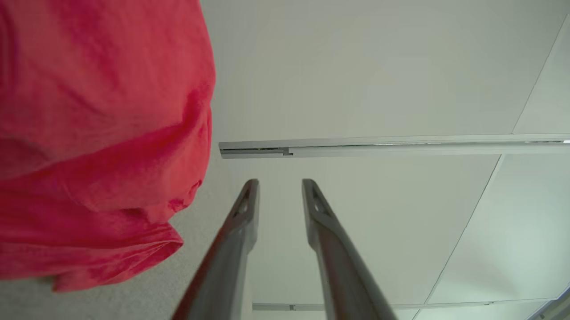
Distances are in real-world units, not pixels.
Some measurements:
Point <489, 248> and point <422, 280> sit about 361 mm from each other.
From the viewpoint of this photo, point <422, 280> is 1168 mm away.
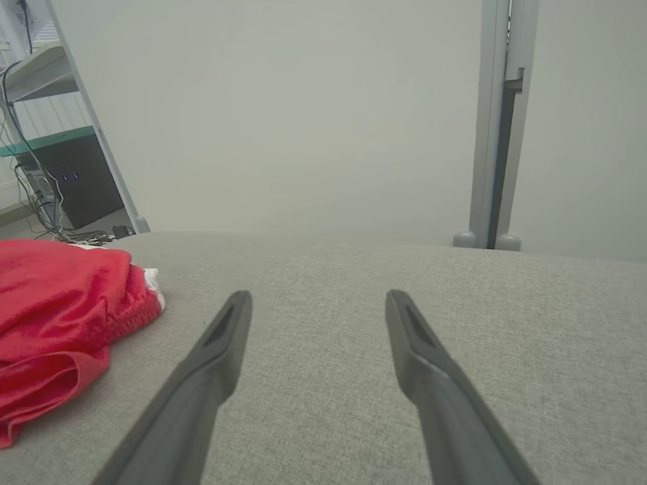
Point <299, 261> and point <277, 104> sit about 467 mm from each other.
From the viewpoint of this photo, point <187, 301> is 291 mm away.
